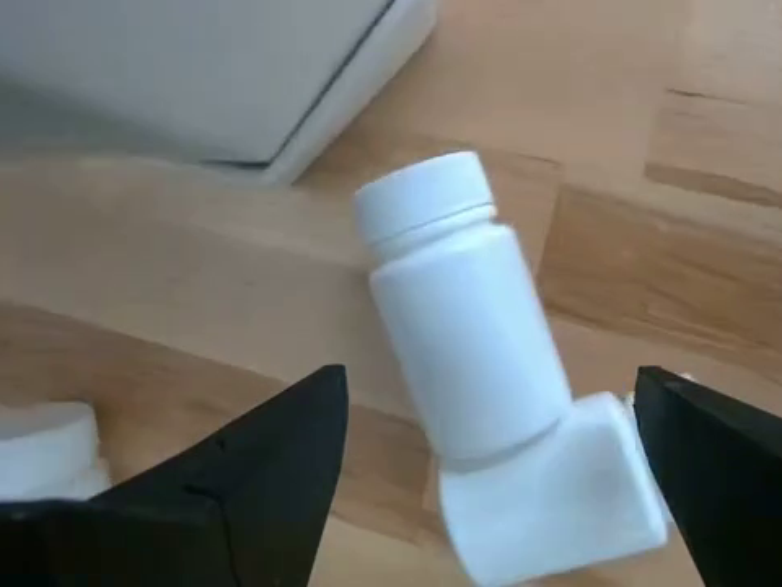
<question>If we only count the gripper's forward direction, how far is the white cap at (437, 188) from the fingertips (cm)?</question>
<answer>3.0 cm ahead.</answer>
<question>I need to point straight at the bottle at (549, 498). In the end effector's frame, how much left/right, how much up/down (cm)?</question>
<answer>It's 1.4 cm right and 3.5 cm down.</answer>
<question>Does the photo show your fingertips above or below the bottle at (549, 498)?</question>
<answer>In the photo, the fingertips are above the bottle at (549, 498).</answer>
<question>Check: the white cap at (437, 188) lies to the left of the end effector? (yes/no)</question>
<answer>yes</answer>
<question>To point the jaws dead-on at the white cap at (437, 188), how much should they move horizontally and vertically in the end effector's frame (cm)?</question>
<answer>Go 1.3 cm left and 3.5 cm up.</answer>
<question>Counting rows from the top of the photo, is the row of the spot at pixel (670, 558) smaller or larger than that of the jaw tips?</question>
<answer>The row number is larger for the spot at pixel (670, 558).</answer>
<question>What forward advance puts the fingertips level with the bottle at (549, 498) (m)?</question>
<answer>About 0.006 m along the axis.</answer>
